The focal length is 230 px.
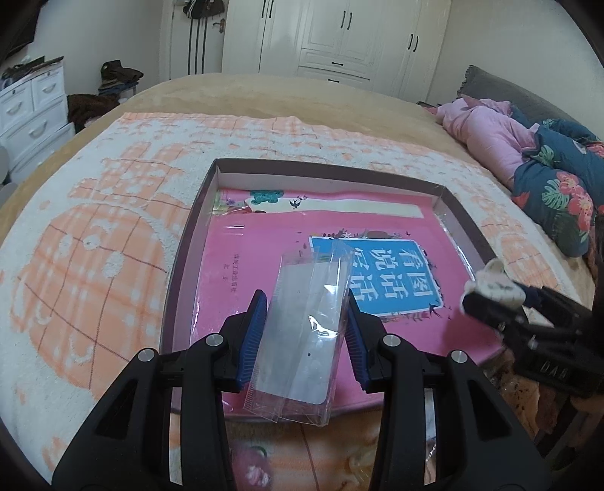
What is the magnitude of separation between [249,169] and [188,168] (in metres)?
0.097

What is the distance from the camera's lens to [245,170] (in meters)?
0.233

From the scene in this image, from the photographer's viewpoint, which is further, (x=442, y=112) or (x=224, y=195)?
(x=442, y=112)

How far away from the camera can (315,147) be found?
0.353 meters

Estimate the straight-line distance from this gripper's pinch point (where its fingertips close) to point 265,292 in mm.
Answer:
46

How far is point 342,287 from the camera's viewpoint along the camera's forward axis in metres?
0.108

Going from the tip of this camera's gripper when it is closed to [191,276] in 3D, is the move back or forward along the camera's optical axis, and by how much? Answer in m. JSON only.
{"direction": "forward", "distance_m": 0.021}

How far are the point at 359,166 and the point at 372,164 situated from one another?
1.29 inches

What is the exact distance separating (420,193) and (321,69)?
7.702ft

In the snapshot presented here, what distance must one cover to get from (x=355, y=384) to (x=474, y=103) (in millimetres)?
1107

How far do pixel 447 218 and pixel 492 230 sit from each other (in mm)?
120

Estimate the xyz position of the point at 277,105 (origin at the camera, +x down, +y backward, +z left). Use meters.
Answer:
(-0.361, -0.543, 0.065)

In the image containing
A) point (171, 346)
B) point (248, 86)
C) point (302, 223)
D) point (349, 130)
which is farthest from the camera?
point (248, 86)

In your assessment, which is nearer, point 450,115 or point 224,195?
point 224,195

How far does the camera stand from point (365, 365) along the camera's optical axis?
0.221 ft

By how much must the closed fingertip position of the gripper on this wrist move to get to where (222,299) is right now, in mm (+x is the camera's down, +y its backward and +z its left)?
(7, -27, 57)

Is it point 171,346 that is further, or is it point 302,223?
point 302,223

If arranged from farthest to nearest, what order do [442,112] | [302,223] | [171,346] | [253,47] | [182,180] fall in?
[253,47], [442,112], [182,180], [302,223], [171,346]

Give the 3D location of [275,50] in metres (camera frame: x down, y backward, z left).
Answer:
(-1.884, -1.720, 0.256)

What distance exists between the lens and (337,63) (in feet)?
6.110

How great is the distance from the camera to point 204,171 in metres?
0.264

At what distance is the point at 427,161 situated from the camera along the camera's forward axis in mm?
435

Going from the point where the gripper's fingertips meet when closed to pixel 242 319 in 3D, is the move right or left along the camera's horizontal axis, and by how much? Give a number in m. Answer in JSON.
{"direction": "left", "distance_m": 0.024}

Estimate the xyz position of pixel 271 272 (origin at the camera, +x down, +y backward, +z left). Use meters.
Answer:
(0.025, -0.181, 0.023)

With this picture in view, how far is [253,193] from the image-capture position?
0.244 metres

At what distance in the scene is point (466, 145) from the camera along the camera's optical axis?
722 millimetres

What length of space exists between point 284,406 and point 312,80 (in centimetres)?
146.5
